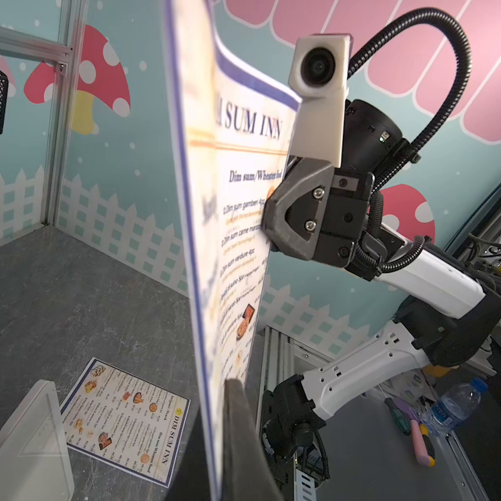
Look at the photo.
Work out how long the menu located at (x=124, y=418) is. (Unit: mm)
206 millimetres end to end.

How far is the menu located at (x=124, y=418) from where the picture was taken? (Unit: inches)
Looks like 19.3 inches.

